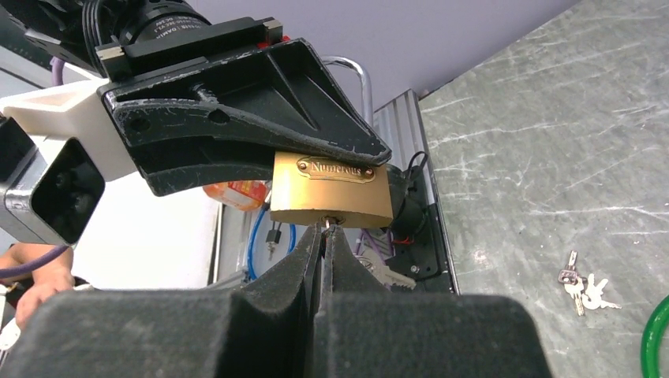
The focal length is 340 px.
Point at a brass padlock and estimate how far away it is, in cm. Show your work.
Location: (323, 189)
Edges: (272, 186), (390, 197)
Apparent size = √((390 − 272)² + (197 − 186)²) = 119 px
True size ≈ 5.6 cm
Depth = focal length × true size / apparent size = 340 × 5.6 / 119 = 16.0 cm
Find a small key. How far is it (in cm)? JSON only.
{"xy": [567, 277], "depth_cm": 38.6}
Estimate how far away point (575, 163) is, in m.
0.433
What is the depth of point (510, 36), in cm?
61.0
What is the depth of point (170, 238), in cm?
247.1
